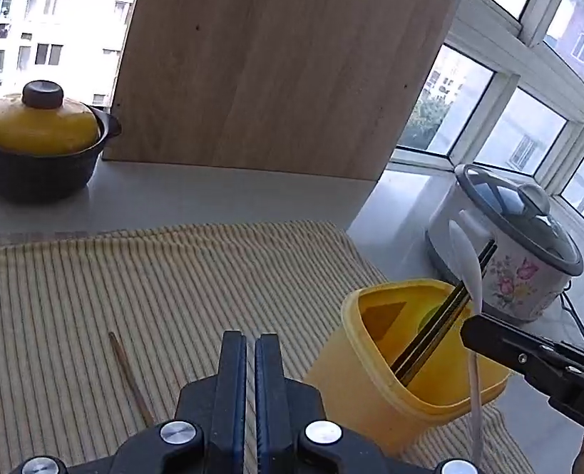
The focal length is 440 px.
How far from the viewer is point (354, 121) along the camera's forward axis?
0.751m

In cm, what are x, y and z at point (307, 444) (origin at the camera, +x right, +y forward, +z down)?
(0.4, 7.6, 3.9)

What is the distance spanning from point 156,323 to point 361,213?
0.450 m

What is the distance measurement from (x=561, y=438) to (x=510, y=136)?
1101 millimetres

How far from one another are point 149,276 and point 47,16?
39.3 cm

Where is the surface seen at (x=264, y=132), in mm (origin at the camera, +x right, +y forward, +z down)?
(-41, 670, -163)

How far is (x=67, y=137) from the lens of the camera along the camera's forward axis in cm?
41.8

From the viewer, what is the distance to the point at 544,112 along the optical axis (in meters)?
1.344

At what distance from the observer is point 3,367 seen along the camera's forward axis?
280 mm

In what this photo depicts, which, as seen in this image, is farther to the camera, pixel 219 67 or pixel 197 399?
pixel 219 67

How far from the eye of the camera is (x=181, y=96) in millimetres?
561

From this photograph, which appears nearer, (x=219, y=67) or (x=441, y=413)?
(x=441, y=413)

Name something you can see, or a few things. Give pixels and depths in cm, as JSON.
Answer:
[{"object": "flowered white cooker", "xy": [517, 254], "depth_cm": 56.7}, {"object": "yellow-lidded black pot", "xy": [38, 141], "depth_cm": 39.4}, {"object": "large wooden board", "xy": [282, 47], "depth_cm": 58.8}]

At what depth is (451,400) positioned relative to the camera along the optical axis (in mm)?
354

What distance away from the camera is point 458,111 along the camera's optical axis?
1.077 meters

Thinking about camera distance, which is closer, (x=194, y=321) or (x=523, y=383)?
(x=194, y=321)

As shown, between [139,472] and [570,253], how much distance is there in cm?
71.8

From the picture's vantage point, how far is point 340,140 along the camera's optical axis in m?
0.764
